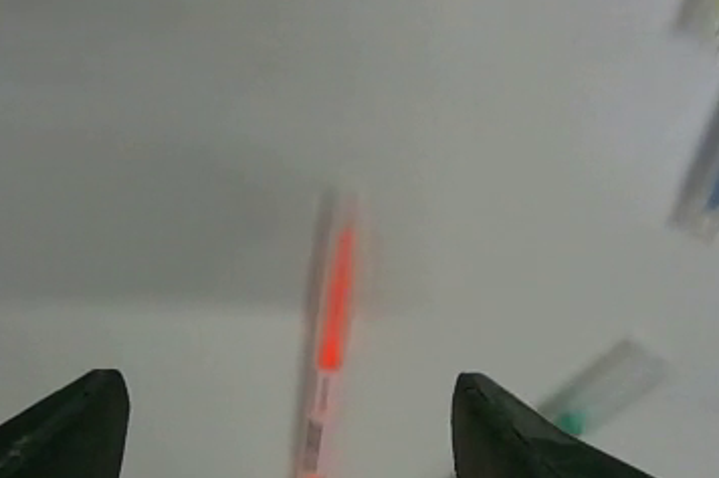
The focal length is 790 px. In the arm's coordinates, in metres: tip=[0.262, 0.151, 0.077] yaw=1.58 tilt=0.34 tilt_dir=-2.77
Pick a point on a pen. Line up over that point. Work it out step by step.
Pen: at (340, 259)
Spot straight below the gripper: (329, 211)
Gap right in the picture ≈ 0.003 m
Gap up in the picture ≈ -0.015 m
Picture right, in the arm's axes = (cos(yaw), sin(yaw)) = (cos(1.58), sin(1.58)) = (-0.009, 1.000)
Picture up, in the arm's axes = (-sin(yaw), cos(yaw)) = (-1.000, -0.009)
Move = gap right * picture right + gap up * picture up = 0.003 * (-0.009, 1.000) + (-0.015) * (-1.000, -0.009) = (0.015, 0.003) m
Goal = tip + move = (0.262, 0.151) + (0.015, 0.003) = (0.277, 0.154) m
Distance to move = sqrt(0.015^2 + 0.003^2) = 0.015 m
Lined up to begin with (within 0.02 m)? 0.015 < 0.02, so yes
